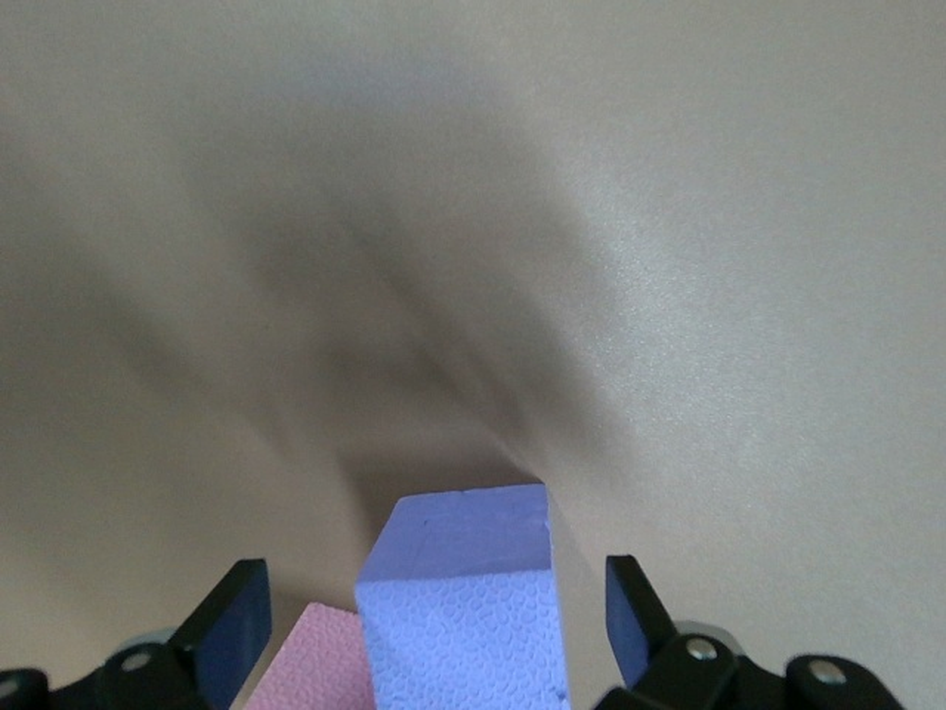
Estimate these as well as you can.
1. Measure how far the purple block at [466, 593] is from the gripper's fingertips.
12 mm away.
